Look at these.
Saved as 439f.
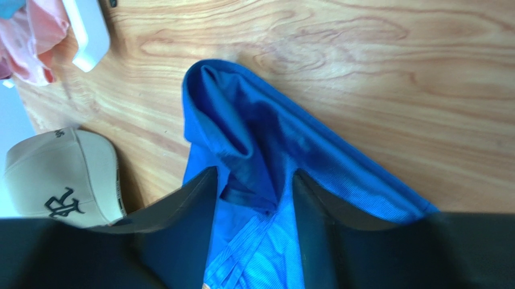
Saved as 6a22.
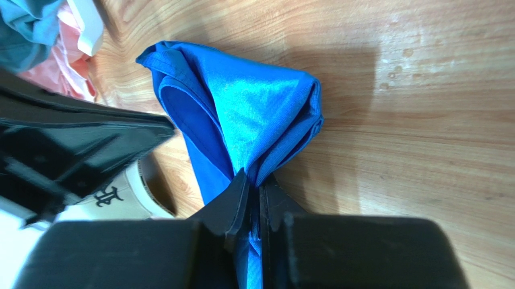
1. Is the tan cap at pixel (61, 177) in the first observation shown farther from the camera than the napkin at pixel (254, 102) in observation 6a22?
Yes
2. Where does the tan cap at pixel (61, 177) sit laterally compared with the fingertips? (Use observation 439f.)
Left by 27 centimeters
